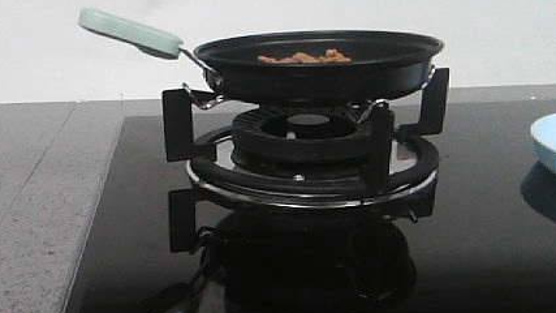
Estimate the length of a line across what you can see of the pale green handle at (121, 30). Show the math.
Actual size ≈ 6.7 cm
Opposite edges: (78, 16), (184, 52)
Size in the image = √((184 − 78)² + (52 − 16)²) = 112 px
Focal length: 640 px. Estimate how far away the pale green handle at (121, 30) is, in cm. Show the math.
Depth = focal length × actual size ÷ size in the image = 640 × 6.7 ÷ 112 = 38.3 cm
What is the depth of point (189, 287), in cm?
30.9
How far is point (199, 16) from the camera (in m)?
0.687
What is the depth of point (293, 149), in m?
0.410
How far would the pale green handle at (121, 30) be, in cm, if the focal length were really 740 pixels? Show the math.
Depth = focal length × actual size ÷ size in the image = 740 × 6.7 ÷ 112 = 44.3 cm
